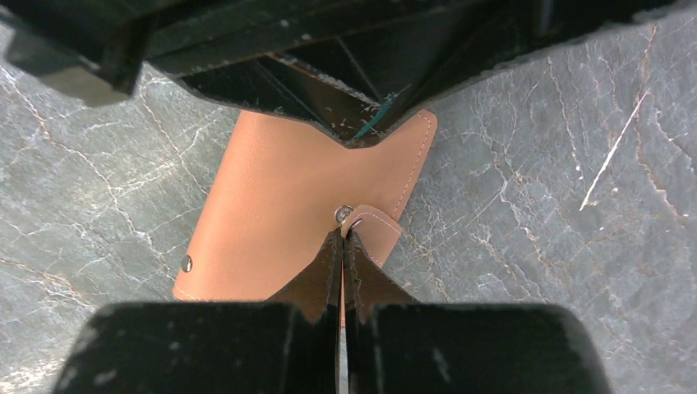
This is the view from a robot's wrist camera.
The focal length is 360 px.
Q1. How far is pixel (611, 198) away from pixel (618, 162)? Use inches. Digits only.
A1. 0.9

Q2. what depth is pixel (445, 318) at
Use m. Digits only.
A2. 0.033

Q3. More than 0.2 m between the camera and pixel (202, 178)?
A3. no

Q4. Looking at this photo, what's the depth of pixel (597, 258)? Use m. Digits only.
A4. 0.222

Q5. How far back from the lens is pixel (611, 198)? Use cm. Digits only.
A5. 20.4

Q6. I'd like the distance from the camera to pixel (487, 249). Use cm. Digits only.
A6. 19.6

